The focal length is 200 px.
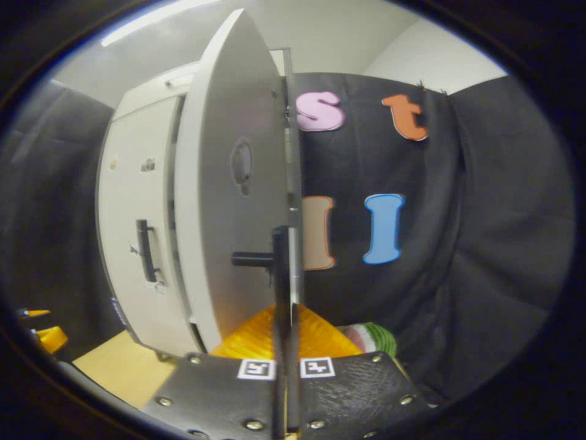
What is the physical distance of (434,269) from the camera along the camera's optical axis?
66.0 cm

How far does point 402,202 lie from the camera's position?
0.66m

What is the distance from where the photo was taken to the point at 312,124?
26.19 inches

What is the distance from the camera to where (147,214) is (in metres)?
0.32

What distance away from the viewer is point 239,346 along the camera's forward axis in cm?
7.8

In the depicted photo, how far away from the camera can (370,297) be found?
0.73m

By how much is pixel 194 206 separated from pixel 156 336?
0.58 meters

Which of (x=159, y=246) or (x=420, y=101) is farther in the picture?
(x=420, y=101)

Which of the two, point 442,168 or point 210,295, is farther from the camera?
point 442,168

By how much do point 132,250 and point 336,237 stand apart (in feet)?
2.12

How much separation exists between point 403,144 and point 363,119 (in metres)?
0.19

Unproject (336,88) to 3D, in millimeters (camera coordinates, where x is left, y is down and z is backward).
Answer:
(-190, -632, -640)

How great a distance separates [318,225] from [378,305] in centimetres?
50.1

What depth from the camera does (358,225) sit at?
2.261 ft

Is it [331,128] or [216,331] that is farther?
[331,128]

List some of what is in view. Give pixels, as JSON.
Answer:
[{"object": "black cloth wall", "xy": [473, 244]}]

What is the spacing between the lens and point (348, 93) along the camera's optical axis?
0.63 metres

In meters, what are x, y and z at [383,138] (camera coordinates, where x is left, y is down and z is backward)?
(-0.349, -0.355, -0.632)
